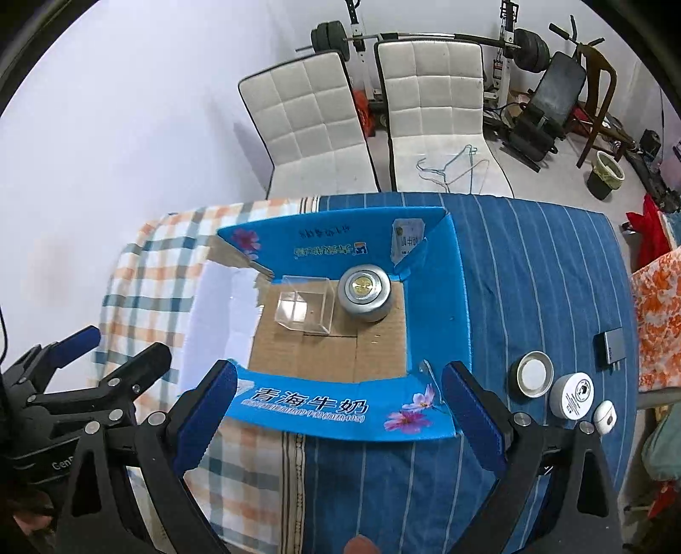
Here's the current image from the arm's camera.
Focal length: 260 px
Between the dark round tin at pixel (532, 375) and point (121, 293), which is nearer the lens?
The dark round tin at pixel (532, 375)
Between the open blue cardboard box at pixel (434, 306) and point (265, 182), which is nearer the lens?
The open blue cardboard box at pixel (434, 306)
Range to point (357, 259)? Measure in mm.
366 millimeters
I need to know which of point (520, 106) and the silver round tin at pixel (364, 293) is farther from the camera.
Point (520, 106)
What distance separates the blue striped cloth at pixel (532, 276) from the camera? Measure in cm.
32.6 centimeters
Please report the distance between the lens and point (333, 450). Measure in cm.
31.1 centimeters
